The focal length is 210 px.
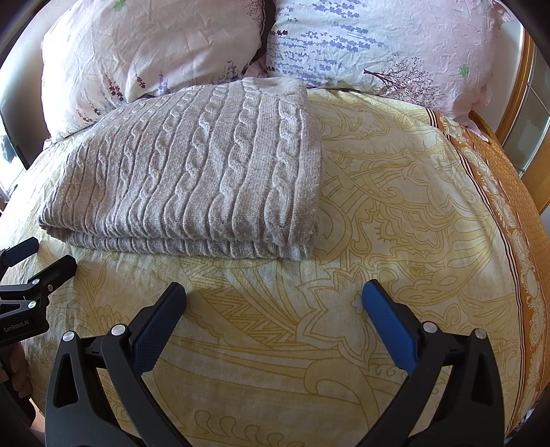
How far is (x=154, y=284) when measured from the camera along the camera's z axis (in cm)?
11.2

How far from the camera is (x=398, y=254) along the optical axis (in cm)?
12.3

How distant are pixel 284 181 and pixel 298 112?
60 mm

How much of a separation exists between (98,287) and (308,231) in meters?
0.147

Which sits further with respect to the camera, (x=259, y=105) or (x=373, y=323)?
(x=259, y=105)

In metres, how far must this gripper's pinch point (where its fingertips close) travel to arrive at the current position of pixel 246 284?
0.022

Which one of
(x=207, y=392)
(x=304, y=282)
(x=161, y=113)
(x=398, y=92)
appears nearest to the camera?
(x=207, y=392)

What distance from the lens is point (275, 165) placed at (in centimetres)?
10.7

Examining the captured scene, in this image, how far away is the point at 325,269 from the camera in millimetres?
119

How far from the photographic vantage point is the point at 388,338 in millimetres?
73

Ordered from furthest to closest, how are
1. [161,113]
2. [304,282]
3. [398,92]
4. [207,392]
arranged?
[398,92] > [161,113] > [304,282] > [207,392]

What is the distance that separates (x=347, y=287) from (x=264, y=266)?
0.050 meters

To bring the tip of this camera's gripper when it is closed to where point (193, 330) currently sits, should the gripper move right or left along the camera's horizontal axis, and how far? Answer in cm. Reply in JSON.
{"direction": "left", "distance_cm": 4.5}

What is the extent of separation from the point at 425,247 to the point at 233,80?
339 mm

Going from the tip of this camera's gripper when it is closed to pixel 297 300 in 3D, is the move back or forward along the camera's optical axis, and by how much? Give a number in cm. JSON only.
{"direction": "back", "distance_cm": 2.1}

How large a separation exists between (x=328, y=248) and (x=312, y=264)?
1.5 cm

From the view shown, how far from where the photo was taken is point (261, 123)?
125 mm

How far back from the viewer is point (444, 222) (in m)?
0.138

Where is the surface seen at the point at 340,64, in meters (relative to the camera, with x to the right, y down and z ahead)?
(0.095, -0.230, 0.233)

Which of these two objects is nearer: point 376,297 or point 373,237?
point 376,297

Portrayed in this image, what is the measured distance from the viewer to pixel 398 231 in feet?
0.438

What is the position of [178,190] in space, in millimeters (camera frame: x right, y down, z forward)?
(-54, -18, 109)

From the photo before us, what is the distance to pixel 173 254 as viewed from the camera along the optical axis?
0.400ft

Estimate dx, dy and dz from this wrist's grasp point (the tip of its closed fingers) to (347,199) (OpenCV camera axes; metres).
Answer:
(0.053, -0.054, 0.022)

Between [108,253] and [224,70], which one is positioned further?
[224,70]

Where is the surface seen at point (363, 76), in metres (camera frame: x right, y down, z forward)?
(0.132, -0.216, 0.238)

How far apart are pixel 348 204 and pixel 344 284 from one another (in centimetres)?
6.2
